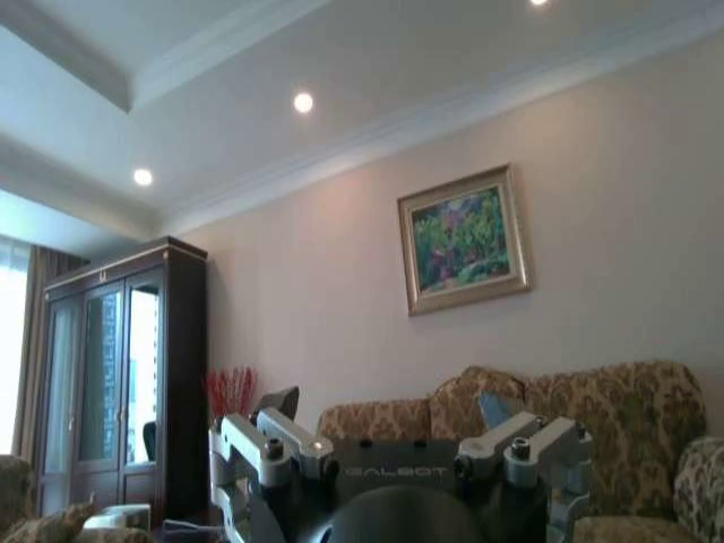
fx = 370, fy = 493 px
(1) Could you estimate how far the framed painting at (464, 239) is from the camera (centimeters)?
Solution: about 251.1 cm
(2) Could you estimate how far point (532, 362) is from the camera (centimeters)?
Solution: about 224.3 cm
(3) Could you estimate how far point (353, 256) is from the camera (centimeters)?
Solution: about 281.0 cm
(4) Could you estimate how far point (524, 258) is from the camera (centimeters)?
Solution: about 234.0 cm
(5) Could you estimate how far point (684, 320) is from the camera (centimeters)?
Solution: about 200.0 cm
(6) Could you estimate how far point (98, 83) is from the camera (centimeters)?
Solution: about 226.0 cm
